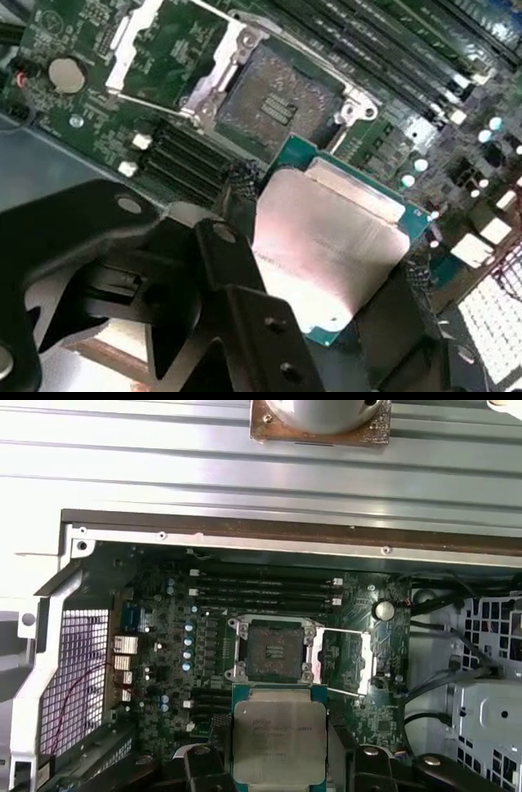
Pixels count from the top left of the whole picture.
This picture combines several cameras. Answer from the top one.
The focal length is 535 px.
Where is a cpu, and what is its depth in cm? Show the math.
Pixel: (328, 243)
Edge pixels: (261, 194), (378, 288)
Size in the image = √((378 − 261)² + (288 − 194)²) = 150 px
Real size ≈ 4.3 cm
Depth = focal length × real size / size in the image = 535 × 4.3 / 150 = 15.3 cm
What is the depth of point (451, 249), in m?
0.338
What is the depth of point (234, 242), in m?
0.110
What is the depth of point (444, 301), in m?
0.363
